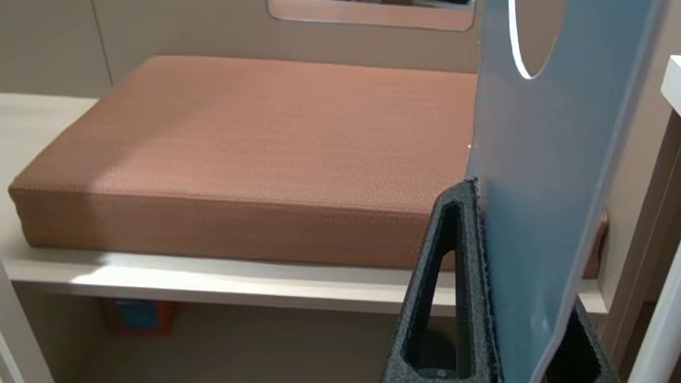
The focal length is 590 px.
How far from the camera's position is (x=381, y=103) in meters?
0.85

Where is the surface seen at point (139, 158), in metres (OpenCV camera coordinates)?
(-0.228, -0.036, 0.718)

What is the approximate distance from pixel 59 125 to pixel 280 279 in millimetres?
538

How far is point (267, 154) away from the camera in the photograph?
728mm

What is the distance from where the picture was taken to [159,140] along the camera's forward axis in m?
0.75

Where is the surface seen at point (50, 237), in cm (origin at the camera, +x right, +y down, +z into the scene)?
(-32.4, 5.4, 71.1)

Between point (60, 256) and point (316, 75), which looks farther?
point (316, 75)

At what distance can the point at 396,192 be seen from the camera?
2.137ft

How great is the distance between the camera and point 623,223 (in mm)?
572

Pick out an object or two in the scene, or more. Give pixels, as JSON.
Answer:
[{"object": "sign", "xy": [558, 132]}]

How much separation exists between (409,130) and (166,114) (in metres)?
0.32

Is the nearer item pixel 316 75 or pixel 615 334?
pixel 615 334

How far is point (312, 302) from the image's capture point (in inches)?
25.31

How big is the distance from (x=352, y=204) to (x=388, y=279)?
3.70 inches

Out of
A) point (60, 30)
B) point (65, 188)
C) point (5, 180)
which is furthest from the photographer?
point (60, 30)

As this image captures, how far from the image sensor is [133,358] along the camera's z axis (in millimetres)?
1012

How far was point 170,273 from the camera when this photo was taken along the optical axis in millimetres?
682

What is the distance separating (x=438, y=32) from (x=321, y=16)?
189 mm
